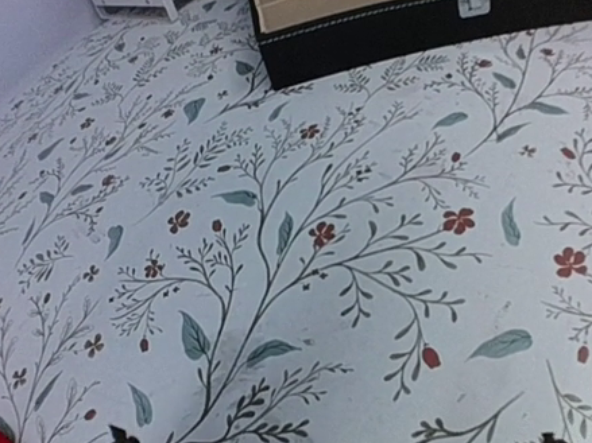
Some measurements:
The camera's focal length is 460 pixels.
Prompt: 180 mm — is the spot at pixel (153, 349) closer than that to the camera?
[1] Yes [2] No
Response: [2]

Prompt: Pick the nearer of the spot at pixel (567, 420) and the spot at pixel (325, 190).
[1] the spot at pixel (325, 190) [2] the spot at pixel (567, 420)
Response: [2]

Prompt: The spot at pixel (105, 304): less than 170 mm from camera?
[1] No [2] Yes
Response: [1]

